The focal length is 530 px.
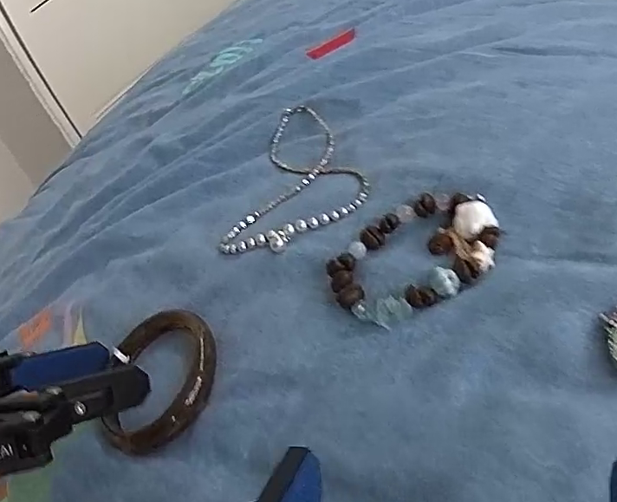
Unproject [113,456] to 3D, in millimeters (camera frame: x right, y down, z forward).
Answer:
(-101, 93, 235)

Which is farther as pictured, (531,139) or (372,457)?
(531,139)

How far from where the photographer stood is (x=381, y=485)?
0.160 meters

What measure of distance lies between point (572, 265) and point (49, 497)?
0.917 feet

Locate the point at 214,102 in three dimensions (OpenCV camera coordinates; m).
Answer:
(-0.090, -0.133, 0.470)

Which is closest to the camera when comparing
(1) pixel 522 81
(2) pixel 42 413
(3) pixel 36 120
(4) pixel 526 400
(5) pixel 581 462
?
(5) pixel 581 462

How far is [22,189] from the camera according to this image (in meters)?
1.540

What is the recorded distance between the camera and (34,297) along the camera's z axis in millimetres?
412

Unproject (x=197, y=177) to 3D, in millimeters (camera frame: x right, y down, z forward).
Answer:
(-81, -52, 373)

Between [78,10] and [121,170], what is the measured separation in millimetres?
830

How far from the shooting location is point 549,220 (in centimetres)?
19.9

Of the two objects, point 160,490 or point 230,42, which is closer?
point 160,490

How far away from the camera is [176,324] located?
26.9 centimetres

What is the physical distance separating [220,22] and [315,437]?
765 mm

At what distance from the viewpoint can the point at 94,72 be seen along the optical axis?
3.678 ft

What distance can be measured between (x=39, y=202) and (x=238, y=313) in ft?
1.725

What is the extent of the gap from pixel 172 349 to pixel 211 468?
0.076 metres

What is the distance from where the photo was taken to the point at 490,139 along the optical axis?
0.249m

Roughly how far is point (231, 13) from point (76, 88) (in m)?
0.480

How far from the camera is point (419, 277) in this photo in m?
0.211

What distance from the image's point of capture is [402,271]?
8.58 inches

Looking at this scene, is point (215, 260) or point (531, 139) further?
point (215, 260)

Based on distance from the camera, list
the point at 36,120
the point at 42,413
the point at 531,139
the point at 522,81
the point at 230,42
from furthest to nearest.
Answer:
the point at 36,120
the point at 230,42
the point at 522,81
the point at 531,139
the point at 42,413
